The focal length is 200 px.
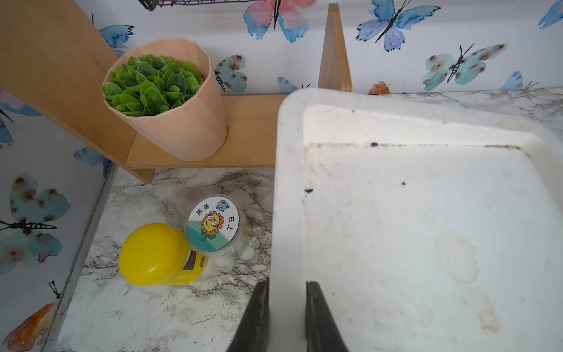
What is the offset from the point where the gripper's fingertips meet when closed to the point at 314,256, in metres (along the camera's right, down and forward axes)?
(0.017, -0.010, 0.014)

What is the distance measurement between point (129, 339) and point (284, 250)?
1.235 feet

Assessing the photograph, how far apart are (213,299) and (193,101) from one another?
28.0 cm

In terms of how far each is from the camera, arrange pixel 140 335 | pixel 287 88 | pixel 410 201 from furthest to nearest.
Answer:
pixel 287 88
pixel 140 335
pixel 410 201

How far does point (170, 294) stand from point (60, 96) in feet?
0.98

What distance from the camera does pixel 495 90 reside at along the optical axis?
0.49 meters

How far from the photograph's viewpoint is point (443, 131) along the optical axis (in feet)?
0.44

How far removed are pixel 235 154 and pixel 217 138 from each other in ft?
0.13

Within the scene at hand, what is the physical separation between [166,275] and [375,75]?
0.53 meters

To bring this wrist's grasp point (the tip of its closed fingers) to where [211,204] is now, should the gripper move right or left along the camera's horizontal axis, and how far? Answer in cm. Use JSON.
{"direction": "left", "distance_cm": 10.6}

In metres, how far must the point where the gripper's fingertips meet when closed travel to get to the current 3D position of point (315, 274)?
0.02

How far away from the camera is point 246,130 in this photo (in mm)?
356

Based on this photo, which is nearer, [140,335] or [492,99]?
[140,335]

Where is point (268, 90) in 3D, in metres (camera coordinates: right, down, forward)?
(-0.036, -0.196, 0.470)

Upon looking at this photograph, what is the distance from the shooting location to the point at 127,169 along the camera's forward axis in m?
0.35

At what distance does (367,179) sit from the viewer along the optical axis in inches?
5.15

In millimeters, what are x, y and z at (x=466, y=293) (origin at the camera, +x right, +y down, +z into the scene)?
(103, 61, 110)

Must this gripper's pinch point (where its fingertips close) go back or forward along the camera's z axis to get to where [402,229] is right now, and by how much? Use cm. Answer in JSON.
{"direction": "forward", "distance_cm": 2.5}

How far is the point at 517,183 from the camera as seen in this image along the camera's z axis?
0.14 meters

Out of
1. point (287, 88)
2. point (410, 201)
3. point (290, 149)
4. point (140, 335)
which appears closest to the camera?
point (290, 149)

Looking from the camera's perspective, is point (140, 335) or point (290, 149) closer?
point (290, 149)

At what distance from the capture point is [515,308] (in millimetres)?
109

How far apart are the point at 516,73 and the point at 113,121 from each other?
84.1 cm

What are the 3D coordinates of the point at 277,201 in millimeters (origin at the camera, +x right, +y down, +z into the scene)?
(-3, 10, 92)

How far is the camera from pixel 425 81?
47.1 centimetres

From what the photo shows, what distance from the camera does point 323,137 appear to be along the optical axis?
13.2cm

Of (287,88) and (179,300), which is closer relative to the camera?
(179,300)
